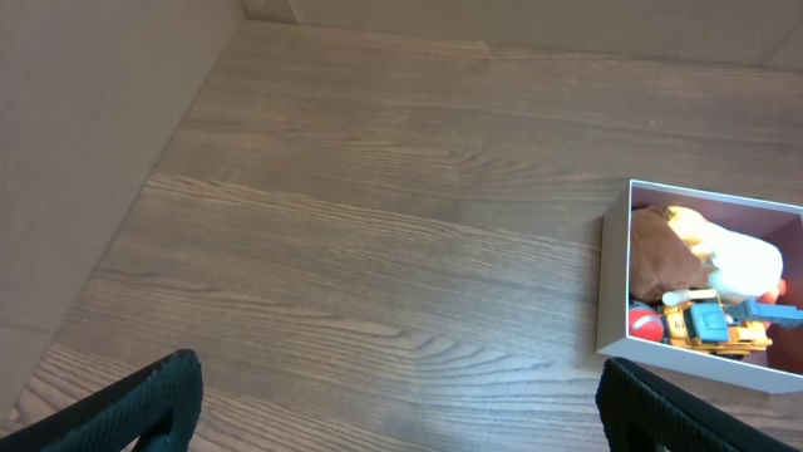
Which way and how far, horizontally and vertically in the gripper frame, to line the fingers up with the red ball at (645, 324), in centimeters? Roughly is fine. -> Right by 26 centimeters / down by 22 centimeters.
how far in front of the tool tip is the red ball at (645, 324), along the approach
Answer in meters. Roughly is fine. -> About 0.28 meters.
